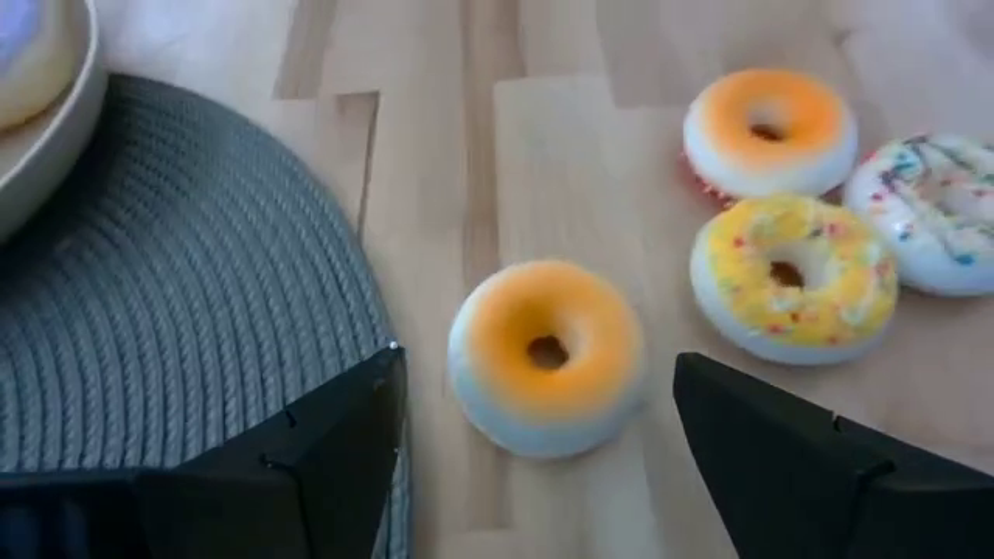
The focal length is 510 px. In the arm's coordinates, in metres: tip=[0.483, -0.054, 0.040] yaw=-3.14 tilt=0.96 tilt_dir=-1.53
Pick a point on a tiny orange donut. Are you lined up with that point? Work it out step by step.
Tiny orange donut: at (547, 331)
Going straight down, the gripper lands at: (548, 383)
Error right in the image ≈ 0.001 m
Error up in the image ≈ 0.015 m
Image right, in the arm's axes = (cos(yaw), sin(yaw)) = (cos(-3.14), sin(-3.14)) = (-1.000, -0.002)
Image up, in the arm's axes = (-sin(yaw), cos(yaw)) = (0.002, -1.000)
Move = error right × image right + error up × image up = 0.001 × (-1.000, -0.002) + 0.015 × (0.002, -1.000) = (-0.001, -0.015) m
New position = tip + move = (0.483, -0.054) + (-0.001, -0.015) = (0.482, -0.069) m
Length of the move = √((-0.001)² + (-0.015)²) = 0.015 m
Lined up (within 0.02 m)? 0.015 < 0.02, so yes
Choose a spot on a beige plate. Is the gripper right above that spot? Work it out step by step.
Beige plate: at (42, 146)
Going straight down, the gripper lands at: (548, 383)
Error right in the image ≈ -0.147 m
Error up in the image ≈ 0.072 m
Image right, in the arm's axes = (cos(yaw), sin(yaw)) = (cos(-3.14), sin(-3.14)) = (-1.000, -0.002)
Image up, in the arm's axes = (-sin(yaw), cos(yaw)) = (0.002, -1.000)
Move = error right × image right + error up × image up = -0.147 × (-1.000, -0.002) + 0.072 × (0.002, -1.000) = (0.147, -0.072) m
New position = tip + move = (0.483, -0.054) + (0.147, -0.072) = (0.630, -0.126) m
Length of the move = √(0.147² + (-0.072)²) = 0.164 m
Lined up (within 0.02 m)? 0.164 ≥ 0.02, so no
